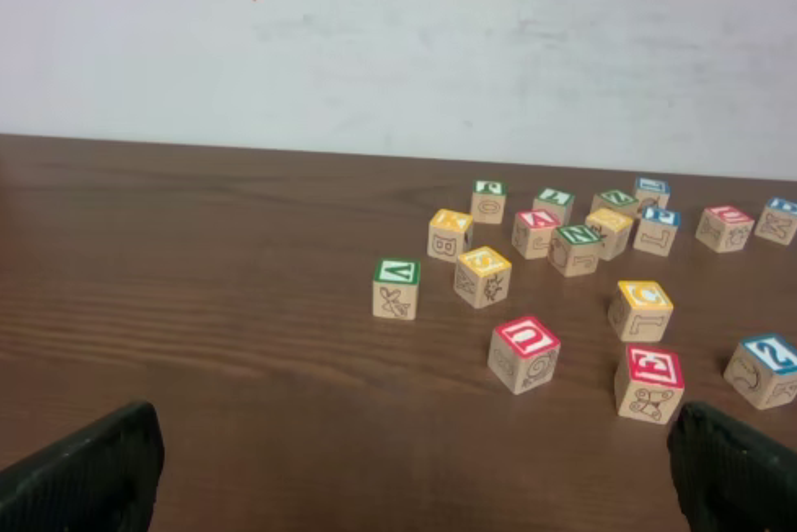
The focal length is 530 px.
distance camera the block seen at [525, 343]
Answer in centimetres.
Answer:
About 31.4 cm.
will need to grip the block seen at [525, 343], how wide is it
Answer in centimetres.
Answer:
About 4.5 cm.
